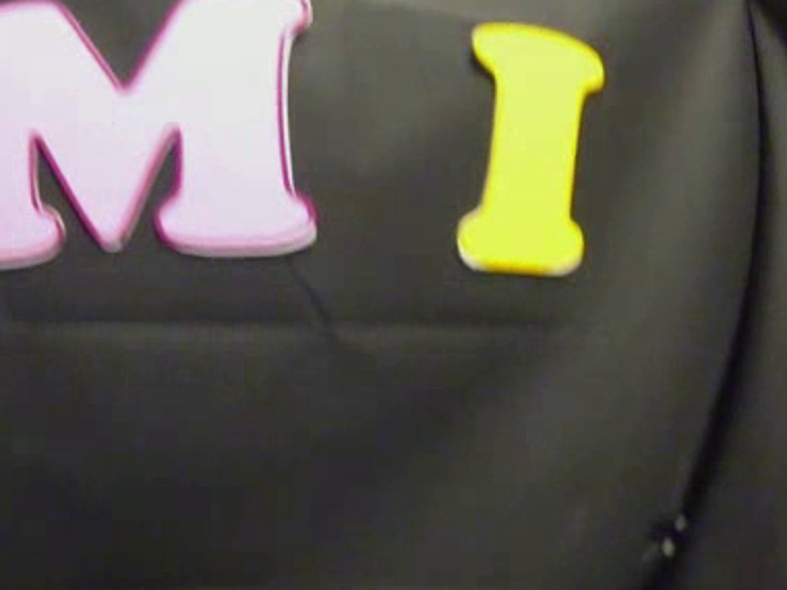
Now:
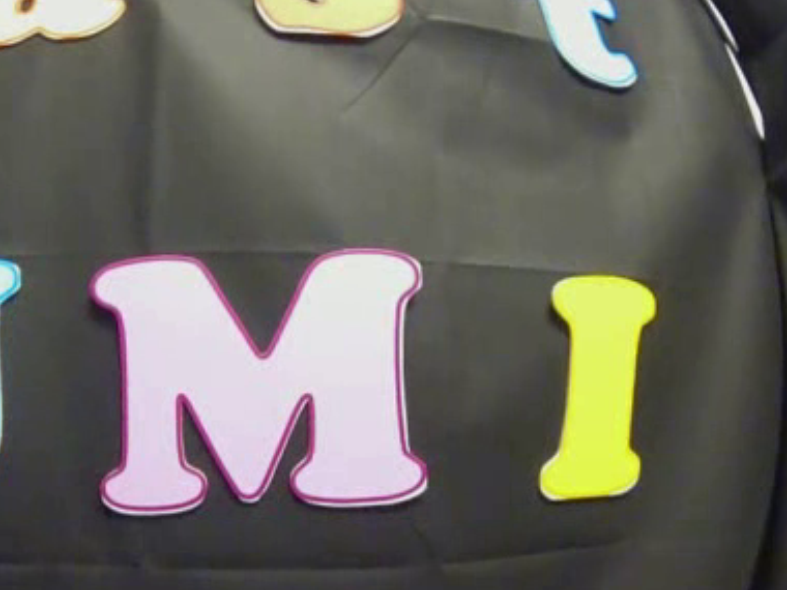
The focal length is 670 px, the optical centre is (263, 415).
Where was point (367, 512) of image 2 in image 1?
[248, 263]
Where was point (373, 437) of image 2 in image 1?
[251, 174]
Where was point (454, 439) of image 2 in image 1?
[352, 188]
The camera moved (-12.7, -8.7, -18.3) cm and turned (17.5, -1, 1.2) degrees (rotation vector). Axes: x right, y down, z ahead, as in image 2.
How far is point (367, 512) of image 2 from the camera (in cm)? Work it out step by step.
Same point in image 1: (248, 263)
Lens distortion: too large to triangulate
Estimated depth ≈ 69.9 cm
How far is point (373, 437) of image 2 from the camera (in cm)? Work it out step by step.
Same point in image 1: (251, 174)
Lens distortion: too large to triangulate
Estimated depth ≈ 69.8 cm
